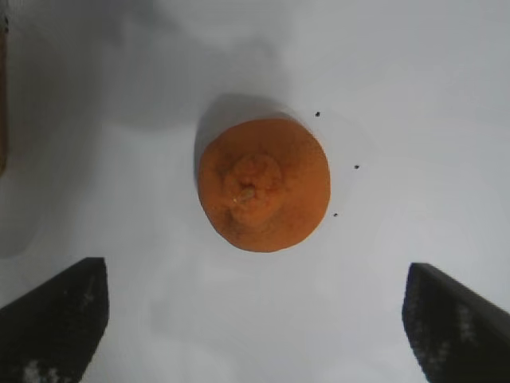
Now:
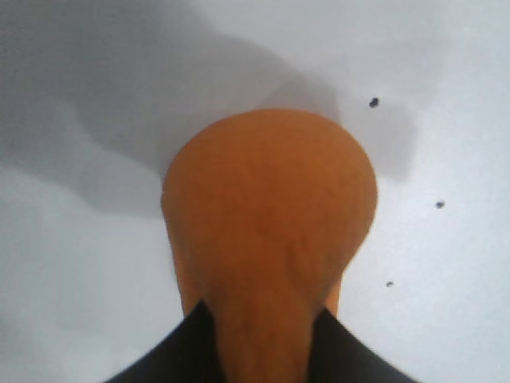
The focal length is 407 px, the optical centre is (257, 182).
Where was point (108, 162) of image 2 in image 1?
[186, 143]
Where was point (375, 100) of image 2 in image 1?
[318, 113]
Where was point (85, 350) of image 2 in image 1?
[161, 258]
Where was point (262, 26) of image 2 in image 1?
[264, 77]
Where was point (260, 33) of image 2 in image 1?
[263, 80]
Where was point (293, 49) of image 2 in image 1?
[279, 87]
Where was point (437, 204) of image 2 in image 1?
[356, 167]
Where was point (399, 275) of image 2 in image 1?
[339, 209]
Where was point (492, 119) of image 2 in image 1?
[377, 121]
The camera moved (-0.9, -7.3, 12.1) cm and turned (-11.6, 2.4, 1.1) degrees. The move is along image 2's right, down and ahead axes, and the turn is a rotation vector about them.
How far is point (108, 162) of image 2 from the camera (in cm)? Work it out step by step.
In image 1: (186, 143)
Lens distortion: small
With the camera's turn undone = (186, 143) rotated by (11.6, -2.4, -1.1) degrees = (163, 58)
Shift in y = 58 - 162 = -104 px
Pixels from centre = 58 - 182 = -124 px
Depth = (focal length * move down - pixels from centre * move ahead) / shift = (407 * (-7.3) - (-124) * 12.1) / (-104) = (-2971.1 - (-1500.4)) / (-104) = -1470.7 / (-104) = 14.1 cm
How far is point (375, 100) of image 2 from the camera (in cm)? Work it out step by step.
In image 1: (318, 113)
Lens distortion: small
With the camera's turn undone = (318, 113) rotated by (11.6, -2.4, -1.1) degrees = (301, 24)
Shift in y = 24 - 100 = -76 px
Pixels from centre = 24 - 182 = -158 px
Depth = (focal length * move down - pixels from centre * move ahead) / shift = (407 * (-7.3) - (-158) * 12.1) / (-76) = (-2971.1 - (-1911.8)) / (-76) = -1059.3 / (-76) = 13.9 cm
